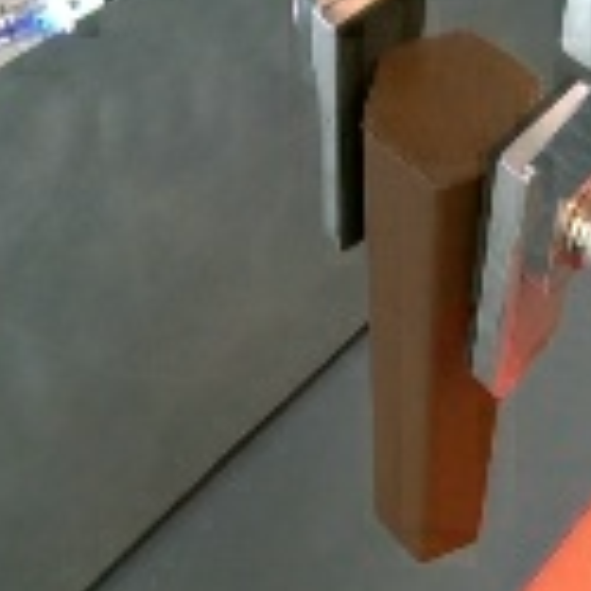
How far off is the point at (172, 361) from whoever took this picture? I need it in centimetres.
The depth is 43.7 cm.
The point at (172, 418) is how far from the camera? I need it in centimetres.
About 44.6 cm.
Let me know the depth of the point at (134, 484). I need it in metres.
Around 0.438 m.
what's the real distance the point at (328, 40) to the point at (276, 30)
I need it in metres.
0.311 m or so.
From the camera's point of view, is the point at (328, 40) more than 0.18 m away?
no
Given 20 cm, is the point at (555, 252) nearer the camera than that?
yes
